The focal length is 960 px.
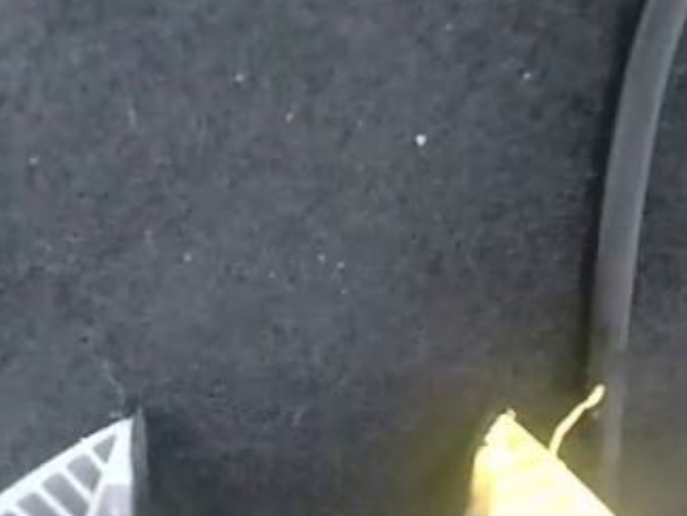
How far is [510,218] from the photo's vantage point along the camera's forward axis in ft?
0.401

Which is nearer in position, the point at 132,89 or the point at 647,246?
the point at 132,89

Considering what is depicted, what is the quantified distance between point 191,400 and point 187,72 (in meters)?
0.039

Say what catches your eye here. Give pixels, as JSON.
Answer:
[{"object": "black cord", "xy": [628, 178]}]

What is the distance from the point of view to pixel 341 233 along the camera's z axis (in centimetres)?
11.7

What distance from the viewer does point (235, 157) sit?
0.112 m

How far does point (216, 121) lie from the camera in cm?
11.0

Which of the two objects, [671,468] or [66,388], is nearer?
[66,388]

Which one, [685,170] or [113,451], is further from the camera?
[685,170]

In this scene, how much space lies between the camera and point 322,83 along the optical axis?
113mm

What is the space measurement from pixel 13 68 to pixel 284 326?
4.3 cm

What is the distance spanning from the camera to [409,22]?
0.372 feet

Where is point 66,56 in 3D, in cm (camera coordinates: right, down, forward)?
(-3.0, -2.2, 10.4)

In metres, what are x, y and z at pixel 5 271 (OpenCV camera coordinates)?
(-0.039, 0.001, 0.107)

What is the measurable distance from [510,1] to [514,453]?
5.3cm

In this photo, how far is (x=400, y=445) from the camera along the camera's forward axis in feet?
0.410

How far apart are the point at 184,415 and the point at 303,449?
16 millimetres

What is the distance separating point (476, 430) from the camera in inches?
5.00
